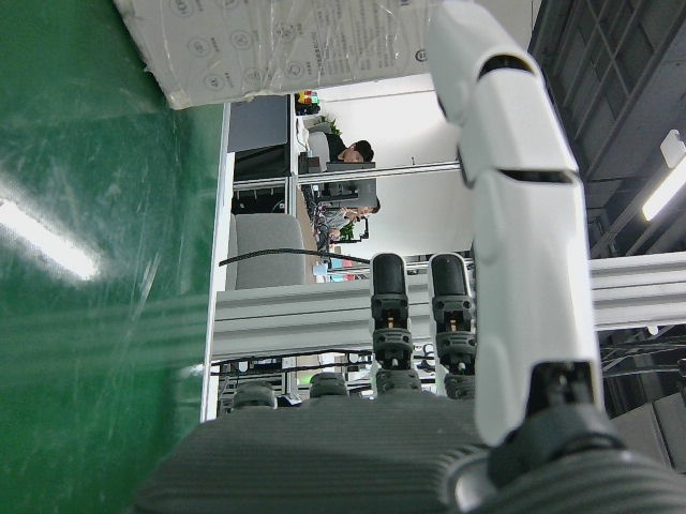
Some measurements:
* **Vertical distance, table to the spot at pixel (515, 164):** 12.1 cm
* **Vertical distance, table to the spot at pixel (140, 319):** 0.0 cm
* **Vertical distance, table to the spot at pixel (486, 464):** 11.2 cm
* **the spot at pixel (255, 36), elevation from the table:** 5.7 cm
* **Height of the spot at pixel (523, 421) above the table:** 11.7 cm
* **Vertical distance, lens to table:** 9.2 cm
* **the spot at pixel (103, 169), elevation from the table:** 0.0 cm
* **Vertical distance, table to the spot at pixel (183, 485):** 6.1 cm
